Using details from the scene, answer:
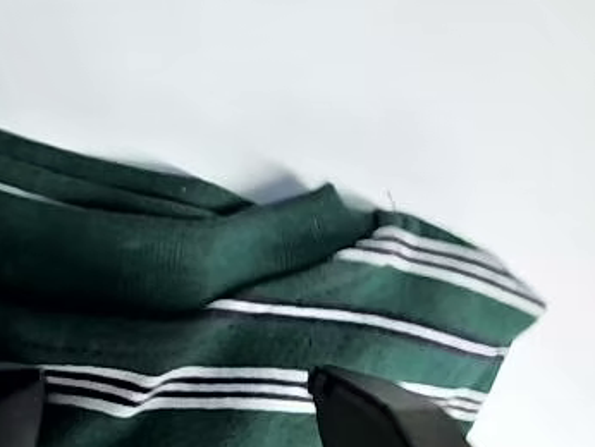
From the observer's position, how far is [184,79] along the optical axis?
4.74 inches

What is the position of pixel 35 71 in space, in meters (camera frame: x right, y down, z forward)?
(-0.049, -0.029, 0.098)

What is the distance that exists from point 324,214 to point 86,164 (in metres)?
0.064

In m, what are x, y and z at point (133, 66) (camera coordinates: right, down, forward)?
(-0.034, -0.032, 0.111)

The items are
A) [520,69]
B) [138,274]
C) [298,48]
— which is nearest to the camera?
[138,274]

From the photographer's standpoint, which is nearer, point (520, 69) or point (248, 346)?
point (248, 346)

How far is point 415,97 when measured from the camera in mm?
182

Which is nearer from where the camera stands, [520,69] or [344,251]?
[344,251]

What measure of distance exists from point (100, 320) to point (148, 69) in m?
0.054

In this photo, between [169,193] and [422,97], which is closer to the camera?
[169,193]

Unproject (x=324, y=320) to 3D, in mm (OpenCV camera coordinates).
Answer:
(7, 26, 140)

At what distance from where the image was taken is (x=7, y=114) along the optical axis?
9.4 cm

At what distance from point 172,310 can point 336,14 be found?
93 millimetres

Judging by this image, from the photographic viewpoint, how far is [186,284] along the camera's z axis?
0.360 ft

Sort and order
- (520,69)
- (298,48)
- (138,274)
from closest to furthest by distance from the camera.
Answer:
(138,274) → (298,48) → (520,69)

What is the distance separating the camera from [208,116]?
125 mm

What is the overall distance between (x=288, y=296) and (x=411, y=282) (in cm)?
5.0

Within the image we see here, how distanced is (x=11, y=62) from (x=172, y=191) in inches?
1.55

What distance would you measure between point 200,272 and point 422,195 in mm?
98

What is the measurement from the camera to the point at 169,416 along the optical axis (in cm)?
10.9

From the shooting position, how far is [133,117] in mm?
111

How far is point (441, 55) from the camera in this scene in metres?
0.192

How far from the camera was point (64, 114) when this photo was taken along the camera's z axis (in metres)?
0.101
